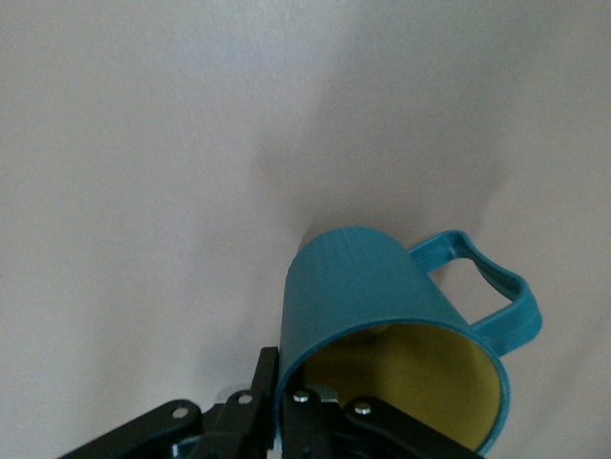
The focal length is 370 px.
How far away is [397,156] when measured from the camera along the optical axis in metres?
0.21

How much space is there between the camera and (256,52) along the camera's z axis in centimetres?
19.0

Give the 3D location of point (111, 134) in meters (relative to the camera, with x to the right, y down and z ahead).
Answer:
(-0.106, -0.052, 0.197)

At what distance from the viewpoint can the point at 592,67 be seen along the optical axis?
201 mm

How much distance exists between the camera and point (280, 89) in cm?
19.6

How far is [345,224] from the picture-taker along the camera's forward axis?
0.719 ft

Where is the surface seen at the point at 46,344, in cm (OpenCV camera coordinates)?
(-16.5, 7.2, 23.1)

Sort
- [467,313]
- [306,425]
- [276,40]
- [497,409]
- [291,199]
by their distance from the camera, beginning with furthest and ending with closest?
[467,313] > [291,199] > [276,40] > [497,409] > [306,425]

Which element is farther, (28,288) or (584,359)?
(584,359)

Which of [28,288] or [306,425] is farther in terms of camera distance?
[28,288]

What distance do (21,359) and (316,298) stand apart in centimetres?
21.6

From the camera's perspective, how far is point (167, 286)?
224mm

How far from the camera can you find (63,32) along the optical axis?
0.18 metres

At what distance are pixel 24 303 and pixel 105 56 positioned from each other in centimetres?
15.4

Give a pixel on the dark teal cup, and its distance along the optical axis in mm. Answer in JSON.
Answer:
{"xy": [373, 286], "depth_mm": 132}

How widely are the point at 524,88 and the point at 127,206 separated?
23.1 cm

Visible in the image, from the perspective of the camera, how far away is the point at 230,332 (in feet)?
0.77

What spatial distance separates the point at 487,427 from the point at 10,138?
0.26 meters
